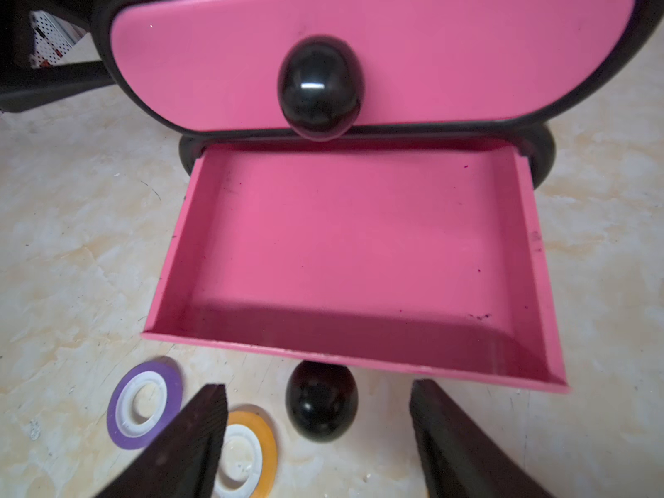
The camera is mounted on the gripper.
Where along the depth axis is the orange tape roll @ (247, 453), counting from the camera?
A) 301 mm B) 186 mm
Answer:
B
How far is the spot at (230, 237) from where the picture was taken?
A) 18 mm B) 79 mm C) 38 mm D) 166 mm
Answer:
D
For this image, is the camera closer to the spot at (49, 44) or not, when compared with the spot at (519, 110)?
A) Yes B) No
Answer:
B
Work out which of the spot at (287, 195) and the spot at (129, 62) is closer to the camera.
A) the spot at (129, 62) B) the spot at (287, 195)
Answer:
A
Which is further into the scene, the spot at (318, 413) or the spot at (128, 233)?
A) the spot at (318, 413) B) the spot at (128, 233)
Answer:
B
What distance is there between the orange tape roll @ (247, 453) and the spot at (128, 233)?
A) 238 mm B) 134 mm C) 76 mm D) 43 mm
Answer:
A
